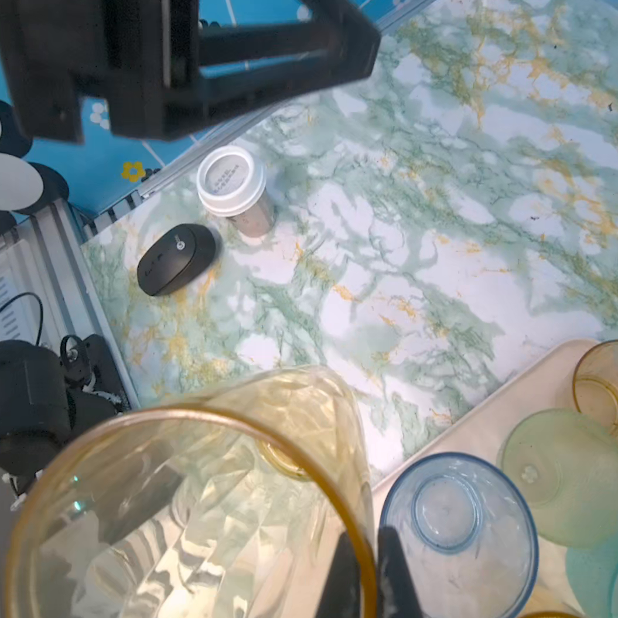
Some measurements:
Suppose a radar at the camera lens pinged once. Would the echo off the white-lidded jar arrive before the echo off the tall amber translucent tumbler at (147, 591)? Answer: no
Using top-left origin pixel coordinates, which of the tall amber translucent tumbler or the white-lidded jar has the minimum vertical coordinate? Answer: the white-lidded jar
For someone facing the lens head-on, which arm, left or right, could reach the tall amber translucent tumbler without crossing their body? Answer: right
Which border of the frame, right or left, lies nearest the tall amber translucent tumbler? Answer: left
